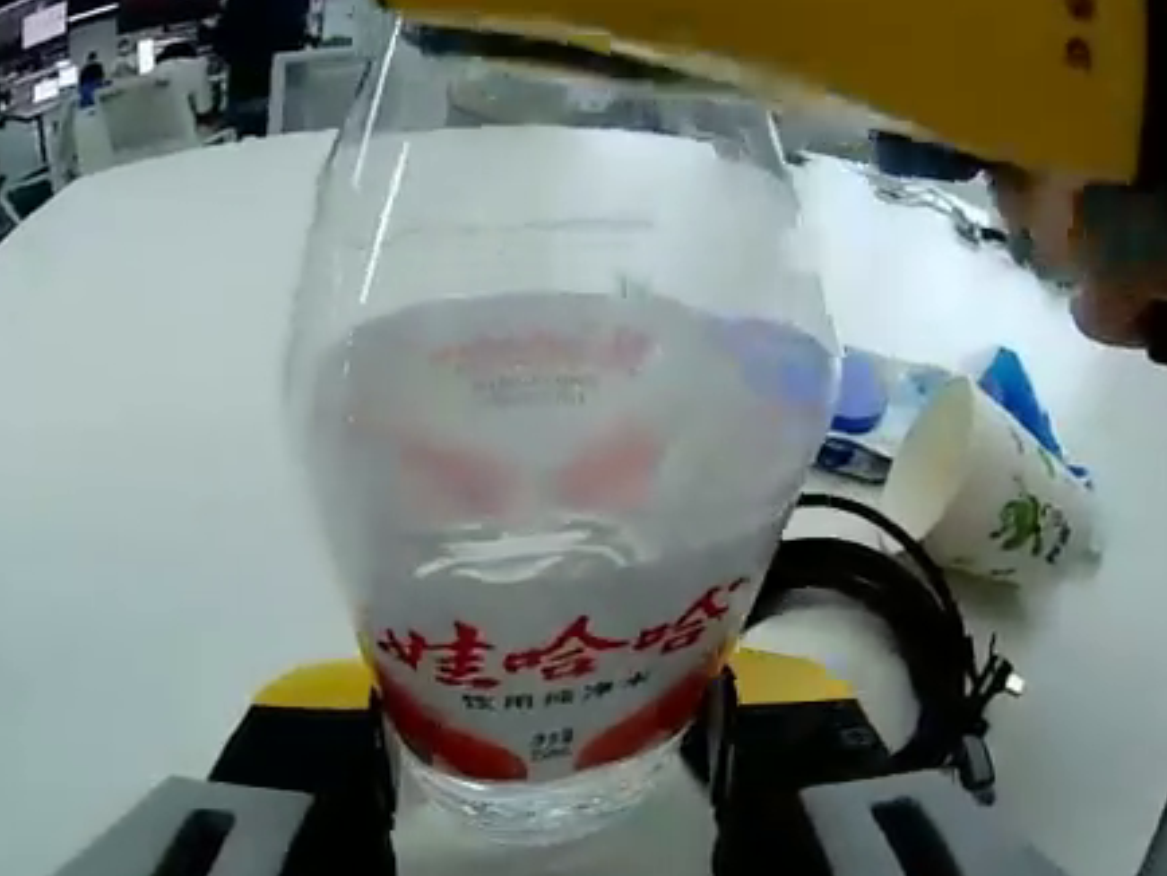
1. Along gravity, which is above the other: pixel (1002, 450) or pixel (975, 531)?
pixel (1002, 450)
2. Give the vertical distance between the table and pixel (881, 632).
0.0 centimeters
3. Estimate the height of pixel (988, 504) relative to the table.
4.7 centimeters
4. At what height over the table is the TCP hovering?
3.5 centimeters
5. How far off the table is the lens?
15.0 centimeters
